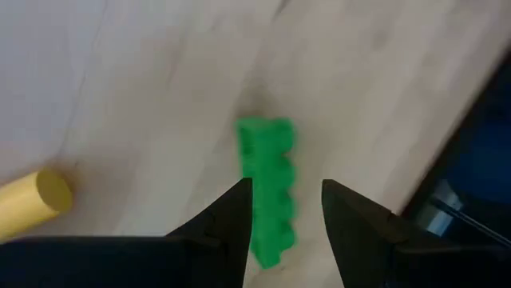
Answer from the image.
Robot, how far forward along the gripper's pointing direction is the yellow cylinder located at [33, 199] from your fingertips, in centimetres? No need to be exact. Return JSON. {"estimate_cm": 3}
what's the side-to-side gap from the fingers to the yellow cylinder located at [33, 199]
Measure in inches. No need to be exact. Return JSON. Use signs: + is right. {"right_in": -6}
